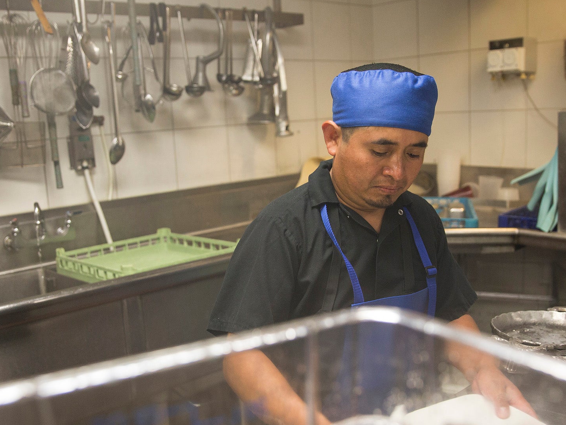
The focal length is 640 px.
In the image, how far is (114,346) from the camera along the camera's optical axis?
198 cm

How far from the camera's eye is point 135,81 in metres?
2.43

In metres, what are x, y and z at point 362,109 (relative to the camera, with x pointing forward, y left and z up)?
(1.09, -0.13, 0.17)

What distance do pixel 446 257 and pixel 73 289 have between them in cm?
107

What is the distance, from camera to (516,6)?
3043 millimetres

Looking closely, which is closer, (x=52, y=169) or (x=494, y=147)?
(x=52, y=169)

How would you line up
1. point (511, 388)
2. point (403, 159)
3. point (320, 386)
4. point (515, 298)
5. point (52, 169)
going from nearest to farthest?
point (320, 386)
point (511, 388)
point (403, 159)
point (52, 169)
point (515, 298)

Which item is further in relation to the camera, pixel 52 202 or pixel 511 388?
pixel 52 202

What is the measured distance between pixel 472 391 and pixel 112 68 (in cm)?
210

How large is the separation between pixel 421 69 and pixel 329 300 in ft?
8.47

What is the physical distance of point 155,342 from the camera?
208 cm

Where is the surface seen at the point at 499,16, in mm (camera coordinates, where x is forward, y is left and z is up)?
(3105, -1018, 918)

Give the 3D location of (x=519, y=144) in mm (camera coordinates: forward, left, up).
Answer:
(3099, -1121, 318)

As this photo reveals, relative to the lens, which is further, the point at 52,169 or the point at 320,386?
the point at 52,169

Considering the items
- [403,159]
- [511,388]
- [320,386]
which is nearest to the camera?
[320,386]

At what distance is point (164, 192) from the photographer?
2.73 metres

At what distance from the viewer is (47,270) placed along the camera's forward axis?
2.28m

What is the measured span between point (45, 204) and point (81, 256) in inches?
9.8

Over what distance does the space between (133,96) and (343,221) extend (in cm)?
160

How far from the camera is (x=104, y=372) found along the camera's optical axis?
1.25 feet

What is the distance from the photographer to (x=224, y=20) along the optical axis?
290cm

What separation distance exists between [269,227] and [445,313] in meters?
0.43

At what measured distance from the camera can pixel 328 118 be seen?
3.48m
